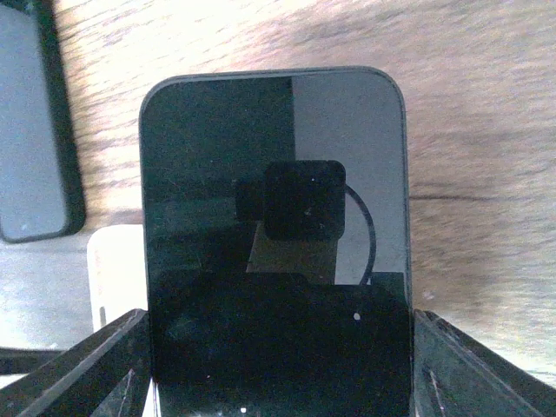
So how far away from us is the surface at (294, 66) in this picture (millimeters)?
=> Around 137 mm
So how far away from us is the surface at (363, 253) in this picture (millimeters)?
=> Around 85 mm
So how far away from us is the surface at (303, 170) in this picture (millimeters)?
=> Around 84 mm
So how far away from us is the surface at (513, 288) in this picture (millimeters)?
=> Around 111 mm
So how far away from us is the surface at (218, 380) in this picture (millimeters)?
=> Around 89 mm
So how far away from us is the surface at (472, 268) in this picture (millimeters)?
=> Around 116 mm
